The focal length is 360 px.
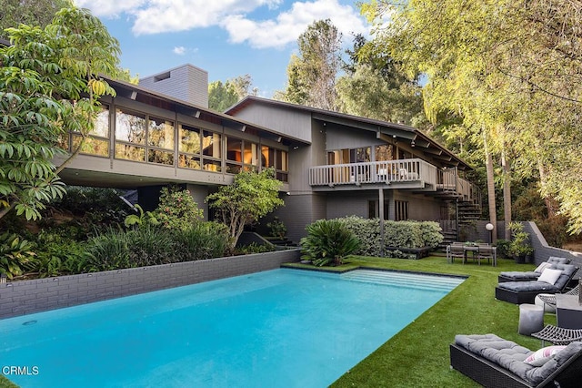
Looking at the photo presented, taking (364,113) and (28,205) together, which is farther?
(364,113)

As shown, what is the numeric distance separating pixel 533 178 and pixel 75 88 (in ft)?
73.9

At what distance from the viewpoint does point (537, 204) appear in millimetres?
19047

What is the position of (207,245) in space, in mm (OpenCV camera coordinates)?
(-2608, 1610, 11367)

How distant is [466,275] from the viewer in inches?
411

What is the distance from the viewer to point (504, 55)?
6348 millimetres

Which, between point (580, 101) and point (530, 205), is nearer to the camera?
point (580, 101)

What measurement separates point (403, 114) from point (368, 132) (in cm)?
949

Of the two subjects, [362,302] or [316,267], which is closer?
[362,302]

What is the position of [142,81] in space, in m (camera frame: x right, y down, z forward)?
(-6.57, -4.96, 16.02)

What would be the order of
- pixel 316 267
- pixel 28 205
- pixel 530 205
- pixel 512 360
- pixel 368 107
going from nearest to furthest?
pixel 512 360 → pixel 28 205 → pixel 316 267 → pixel 530 205 → pixel 368 107

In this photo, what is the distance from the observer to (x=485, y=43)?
6039 millimetres

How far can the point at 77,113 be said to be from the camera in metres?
8.20

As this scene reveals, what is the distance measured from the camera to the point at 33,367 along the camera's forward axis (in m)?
4.69

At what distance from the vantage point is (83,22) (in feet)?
25.6

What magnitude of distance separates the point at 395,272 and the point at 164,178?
8.11m

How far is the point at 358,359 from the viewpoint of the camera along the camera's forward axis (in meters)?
4.79

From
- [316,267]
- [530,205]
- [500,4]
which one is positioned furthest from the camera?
[530,205]

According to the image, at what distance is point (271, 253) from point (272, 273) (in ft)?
3.07

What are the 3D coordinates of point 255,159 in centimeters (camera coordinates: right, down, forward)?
(-161, -153, 1627)

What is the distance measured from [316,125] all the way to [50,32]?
482 inches

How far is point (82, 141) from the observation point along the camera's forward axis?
8578 mm

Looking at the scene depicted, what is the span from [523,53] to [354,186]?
1005cm
